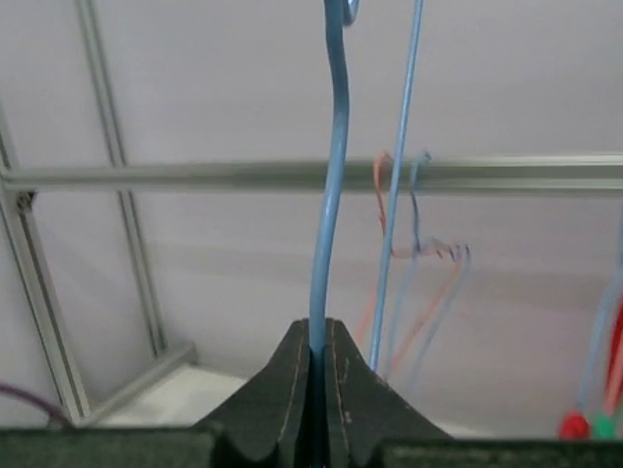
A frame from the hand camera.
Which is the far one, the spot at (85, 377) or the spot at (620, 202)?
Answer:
spot at (85, 377)
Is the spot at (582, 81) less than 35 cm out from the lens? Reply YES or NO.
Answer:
NO.
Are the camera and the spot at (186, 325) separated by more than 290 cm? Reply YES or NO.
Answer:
NO.
